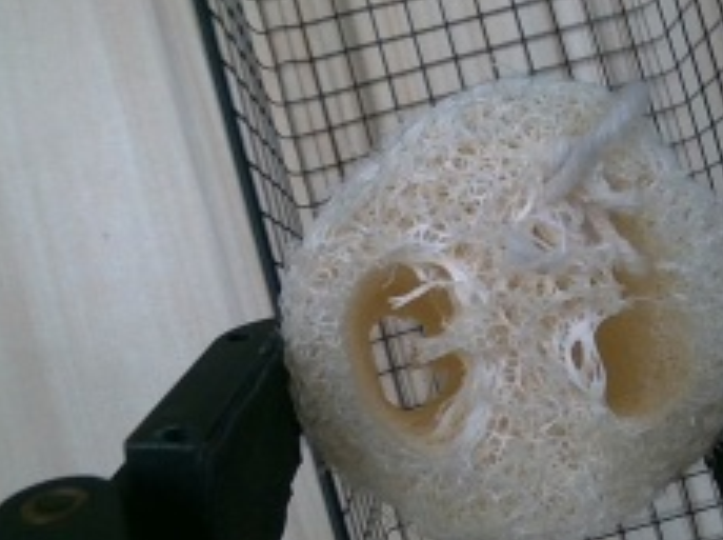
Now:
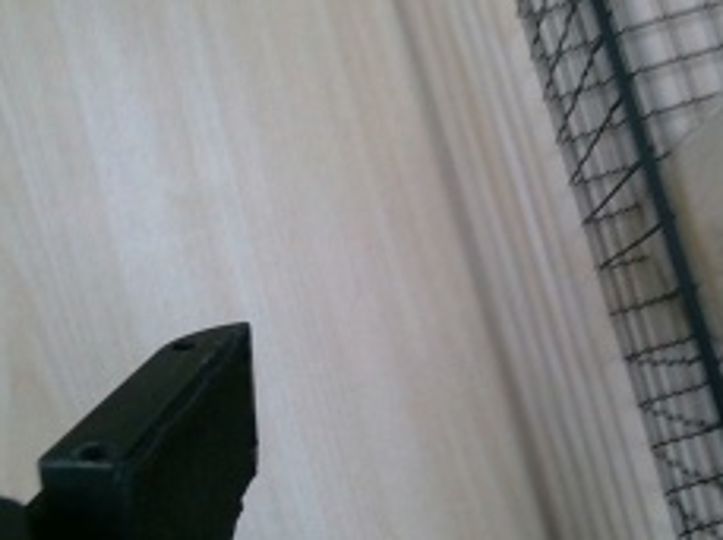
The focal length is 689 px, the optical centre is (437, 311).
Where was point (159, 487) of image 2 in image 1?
on the gripper
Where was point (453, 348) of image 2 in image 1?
hidden
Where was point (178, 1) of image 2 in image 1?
[13, 181]
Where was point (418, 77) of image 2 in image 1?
[218, 254]
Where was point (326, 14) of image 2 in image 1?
[141, 196]
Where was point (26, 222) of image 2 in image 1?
out of view
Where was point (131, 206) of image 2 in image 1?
out of view
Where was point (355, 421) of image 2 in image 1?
hidden
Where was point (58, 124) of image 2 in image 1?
out of view
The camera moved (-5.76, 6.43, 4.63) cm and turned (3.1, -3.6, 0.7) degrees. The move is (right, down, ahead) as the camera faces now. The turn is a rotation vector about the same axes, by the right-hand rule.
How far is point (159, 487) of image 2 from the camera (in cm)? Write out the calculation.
Match in image 1: it moves with the camera, so can't triangulate
Depth ≈ 6.9 cm
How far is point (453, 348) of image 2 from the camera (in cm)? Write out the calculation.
Match in image 1: hidden, so can't triangulate
Depth ≈ 20.1 cm
